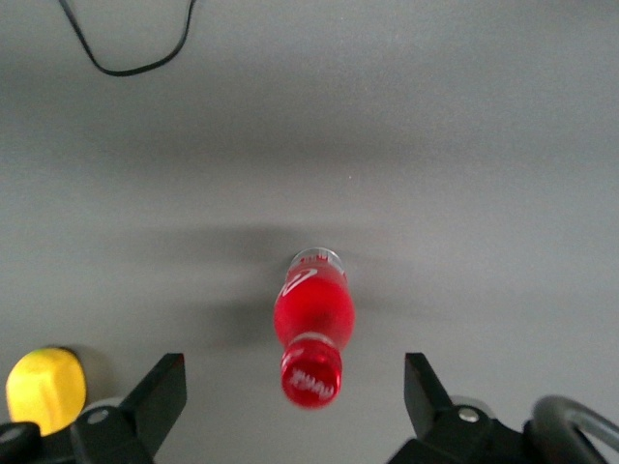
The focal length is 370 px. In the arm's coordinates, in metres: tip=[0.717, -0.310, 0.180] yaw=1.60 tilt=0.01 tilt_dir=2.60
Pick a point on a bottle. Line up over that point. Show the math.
Bottle: pixel (314, 308)
Spot straight below the gripper: (291, 356)
Offset right in the picture ≈ 0.010 m
Offset up in the picture ≈ 0.007 m
Picture right, in the arm's axes = (cos(yaw), sin(yaw)) = (cos(1.60), sin(1.60)) = (-0.029, 1.000)
Picture up, in the arm's axes = (-sin(yaw), cos(yaw)) = (-1.000, -0.029)
Move = offset right · picture right + offset up · picture up = 0.010 · (-0.029, 1.000) + 0.007 · (-1.000, -0.029) = (-0.007, 0.010) m
Target = tip + move = (0.717, -0.310) + (-0.007, 0.010) = (0.710, -0.300) m
Distance to move = √((-0.007)² + 0.010²) = 0.012 m
Lined up already (within 0.02 m)? 0.012 < 0.02, so yes
